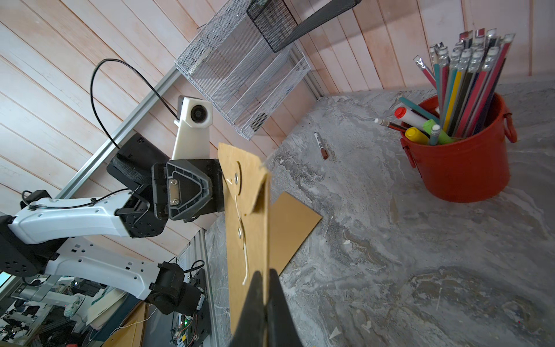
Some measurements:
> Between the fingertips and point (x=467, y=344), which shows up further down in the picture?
In the picture, point (x=467, y=344) appears further down.
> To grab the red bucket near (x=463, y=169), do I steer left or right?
Pretty sure it's right.
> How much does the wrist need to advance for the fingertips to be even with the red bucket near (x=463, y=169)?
Still 15.8cm.
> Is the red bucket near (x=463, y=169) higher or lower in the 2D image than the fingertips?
In the 2D image, the red bucket near (x=463, y=169) appears higher than the fingertips.
